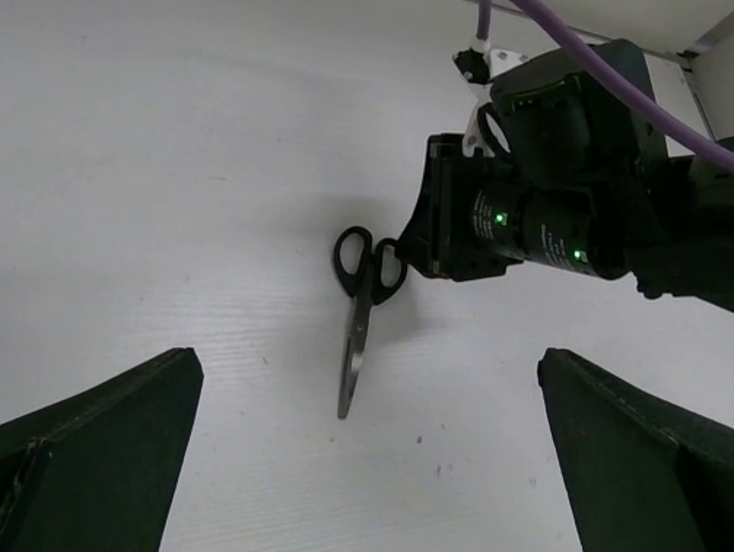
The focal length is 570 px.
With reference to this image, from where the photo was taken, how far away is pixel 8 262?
0.364 m

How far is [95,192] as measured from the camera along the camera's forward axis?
404mm

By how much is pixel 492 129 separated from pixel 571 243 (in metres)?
0.097

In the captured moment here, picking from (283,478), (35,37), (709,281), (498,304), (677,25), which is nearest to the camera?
(709,281)

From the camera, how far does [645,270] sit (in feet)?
0.902

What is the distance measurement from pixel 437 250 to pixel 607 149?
147mm

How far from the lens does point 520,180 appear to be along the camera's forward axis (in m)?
0.340

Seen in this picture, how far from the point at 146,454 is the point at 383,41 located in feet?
1.795

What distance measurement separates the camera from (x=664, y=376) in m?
0.568

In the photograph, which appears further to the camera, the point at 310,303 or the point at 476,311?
the point at 476,311

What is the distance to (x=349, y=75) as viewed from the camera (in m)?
0.549

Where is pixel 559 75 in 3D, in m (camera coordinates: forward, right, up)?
(0.262, 0.089, 0.092)

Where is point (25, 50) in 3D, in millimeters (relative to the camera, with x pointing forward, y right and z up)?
(424, -245, 162)

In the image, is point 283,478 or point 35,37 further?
point 35,37

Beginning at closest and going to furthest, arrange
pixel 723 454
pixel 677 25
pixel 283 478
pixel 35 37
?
pixel 723 454 → pixel 283 478 → pixel 35 37 → pixel 677 25

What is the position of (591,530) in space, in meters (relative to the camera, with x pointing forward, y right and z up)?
(0.111, 0.046, -0.052)

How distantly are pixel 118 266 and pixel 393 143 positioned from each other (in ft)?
0.879

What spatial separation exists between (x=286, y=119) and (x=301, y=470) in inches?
11.42

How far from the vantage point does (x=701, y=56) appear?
0.907 metres

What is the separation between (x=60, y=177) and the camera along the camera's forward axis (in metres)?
0.399

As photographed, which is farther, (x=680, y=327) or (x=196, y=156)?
(x=680, y=327)

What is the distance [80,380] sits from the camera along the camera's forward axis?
35.3cm

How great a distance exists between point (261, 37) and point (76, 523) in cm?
50.1
